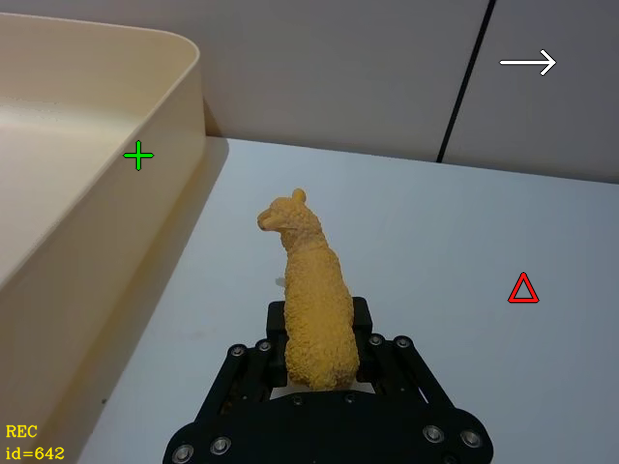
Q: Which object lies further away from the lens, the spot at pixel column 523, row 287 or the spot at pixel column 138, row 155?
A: The spot at pixel column 523, row 287.
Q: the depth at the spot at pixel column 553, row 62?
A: 25.9 cm.
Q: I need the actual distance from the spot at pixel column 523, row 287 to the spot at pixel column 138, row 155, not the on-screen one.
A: 23.7 cm.
